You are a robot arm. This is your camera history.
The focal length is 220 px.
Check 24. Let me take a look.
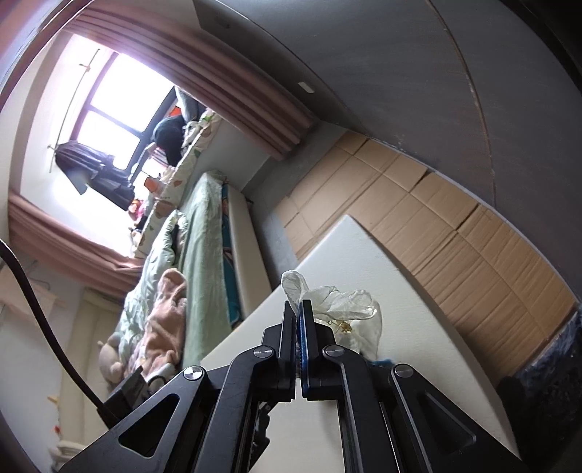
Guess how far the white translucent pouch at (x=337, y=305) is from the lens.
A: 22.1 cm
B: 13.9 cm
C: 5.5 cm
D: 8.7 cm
B
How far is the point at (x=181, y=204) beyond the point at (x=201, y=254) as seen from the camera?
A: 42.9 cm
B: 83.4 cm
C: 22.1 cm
B
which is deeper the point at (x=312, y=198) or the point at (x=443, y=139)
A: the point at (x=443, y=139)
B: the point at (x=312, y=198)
B
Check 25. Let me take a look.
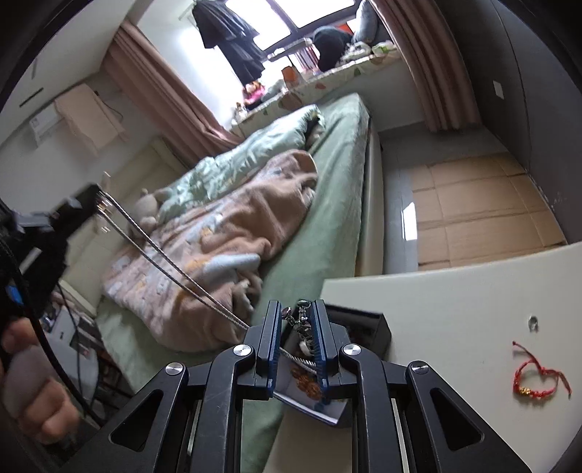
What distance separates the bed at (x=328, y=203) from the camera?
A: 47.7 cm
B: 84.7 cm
A
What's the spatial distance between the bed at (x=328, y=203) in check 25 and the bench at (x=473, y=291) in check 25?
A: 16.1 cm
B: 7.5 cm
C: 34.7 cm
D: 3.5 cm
C
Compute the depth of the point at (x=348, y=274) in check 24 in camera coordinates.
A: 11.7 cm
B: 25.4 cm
B
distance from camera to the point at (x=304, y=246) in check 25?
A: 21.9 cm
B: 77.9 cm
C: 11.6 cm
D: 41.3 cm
D
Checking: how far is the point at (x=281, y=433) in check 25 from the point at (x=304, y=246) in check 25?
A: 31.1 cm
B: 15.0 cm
A
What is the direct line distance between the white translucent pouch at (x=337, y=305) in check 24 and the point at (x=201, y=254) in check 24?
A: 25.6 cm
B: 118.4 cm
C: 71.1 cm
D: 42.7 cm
C
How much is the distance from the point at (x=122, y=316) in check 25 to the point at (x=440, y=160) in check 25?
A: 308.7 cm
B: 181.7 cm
B
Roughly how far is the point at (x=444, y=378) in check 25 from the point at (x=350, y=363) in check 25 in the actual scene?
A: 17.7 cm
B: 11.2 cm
A
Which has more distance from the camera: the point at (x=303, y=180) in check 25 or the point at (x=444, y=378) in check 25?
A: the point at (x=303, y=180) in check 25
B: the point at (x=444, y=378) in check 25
A
